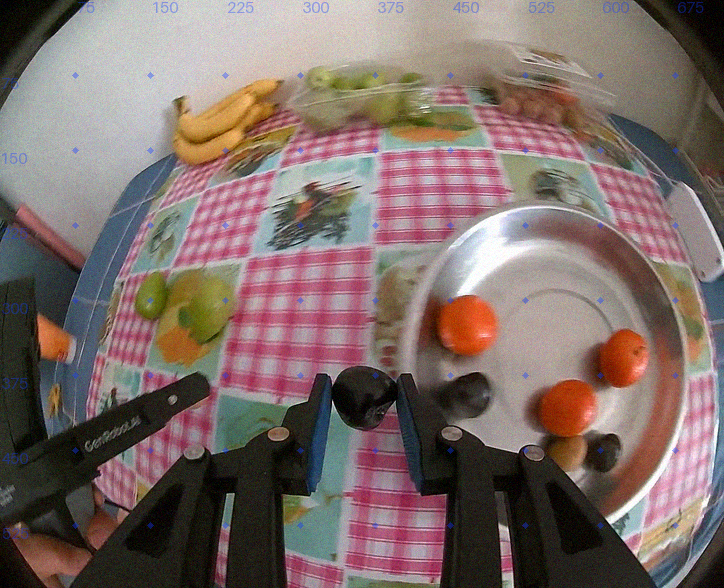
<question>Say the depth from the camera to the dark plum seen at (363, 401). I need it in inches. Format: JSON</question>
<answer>{"answer_in": 4.3}</answer>
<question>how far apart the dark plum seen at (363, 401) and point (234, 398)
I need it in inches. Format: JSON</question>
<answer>{"answer_in": 5.6}</answer>
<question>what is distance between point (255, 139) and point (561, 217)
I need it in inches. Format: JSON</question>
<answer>{"answer_in": 16.7}</answer>
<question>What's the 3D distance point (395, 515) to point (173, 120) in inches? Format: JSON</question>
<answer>{"answer_in": 28.5}</answer>
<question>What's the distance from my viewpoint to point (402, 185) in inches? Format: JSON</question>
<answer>{"answer_in": 9.5}</answer>
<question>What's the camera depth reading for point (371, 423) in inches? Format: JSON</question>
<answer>{"answer_in": 4.4}</answer>
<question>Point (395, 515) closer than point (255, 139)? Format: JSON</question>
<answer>{"answer": true}</answer>
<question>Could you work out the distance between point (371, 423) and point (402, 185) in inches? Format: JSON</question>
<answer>{"answer_in": 8.4}</answer>
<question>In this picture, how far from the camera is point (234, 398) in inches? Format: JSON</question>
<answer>{"answer_in": 7.9}</answer>
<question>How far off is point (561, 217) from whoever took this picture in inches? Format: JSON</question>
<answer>{"answer_in": 6.5}</answer>
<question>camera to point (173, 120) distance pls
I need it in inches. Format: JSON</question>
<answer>{"answer_in": 15.1}</answer>
